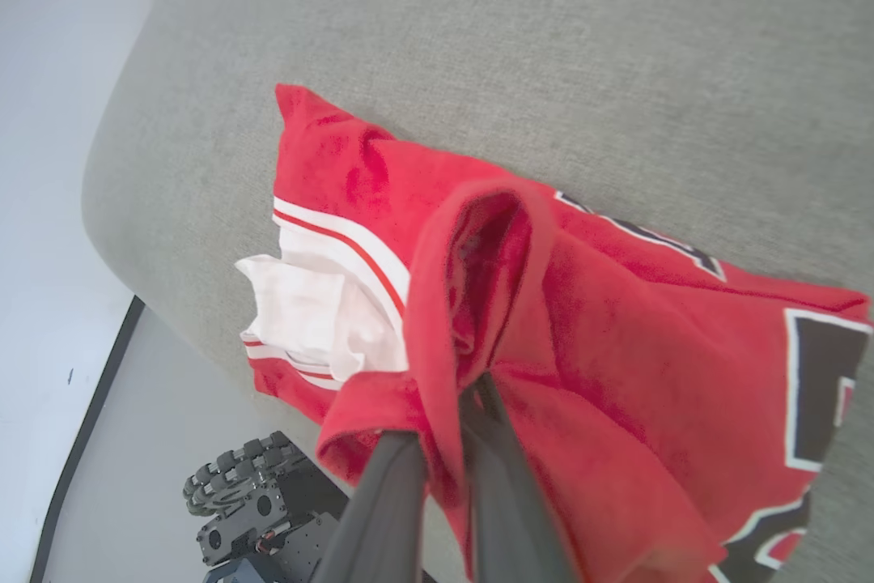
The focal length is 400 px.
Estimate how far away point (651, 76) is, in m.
0.17
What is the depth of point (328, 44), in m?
0.27
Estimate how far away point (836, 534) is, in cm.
12.6
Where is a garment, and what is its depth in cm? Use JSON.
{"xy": [636, 410], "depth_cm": 14.0}
